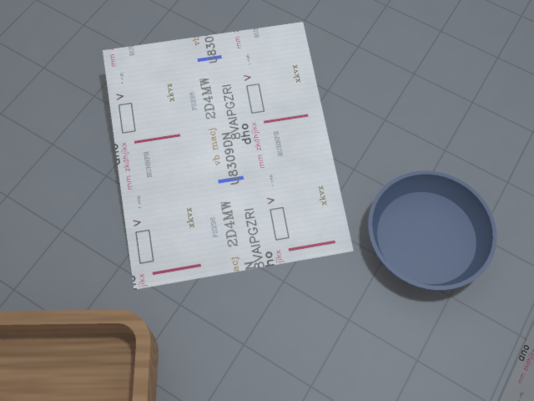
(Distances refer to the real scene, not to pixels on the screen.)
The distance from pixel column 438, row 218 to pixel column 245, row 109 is 0.16 meters.
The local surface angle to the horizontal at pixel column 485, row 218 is 73°.
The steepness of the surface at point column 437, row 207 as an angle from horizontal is 0°.
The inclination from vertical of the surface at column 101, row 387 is 90°.
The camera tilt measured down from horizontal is 65°.
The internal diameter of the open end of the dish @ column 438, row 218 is 0.08 meters.
